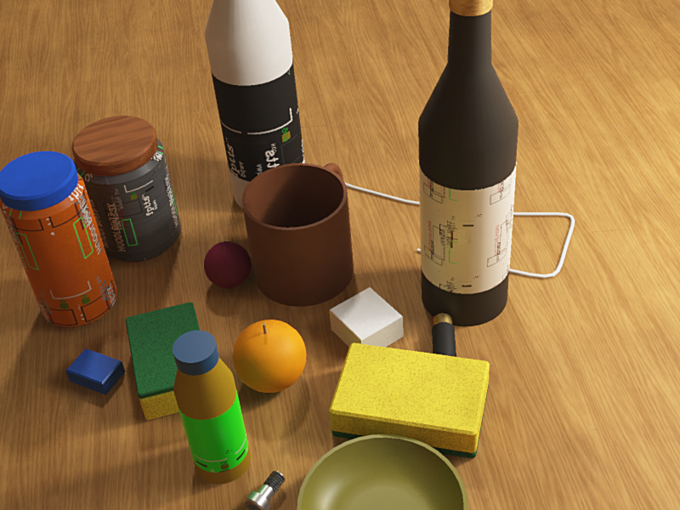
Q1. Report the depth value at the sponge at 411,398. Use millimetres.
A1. 749

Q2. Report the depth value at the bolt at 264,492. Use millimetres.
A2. 715

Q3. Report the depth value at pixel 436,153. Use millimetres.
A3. 732

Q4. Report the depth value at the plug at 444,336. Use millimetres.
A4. 811

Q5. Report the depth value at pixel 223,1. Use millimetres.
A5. 841

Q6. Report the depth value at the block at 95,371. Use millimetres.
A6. 813

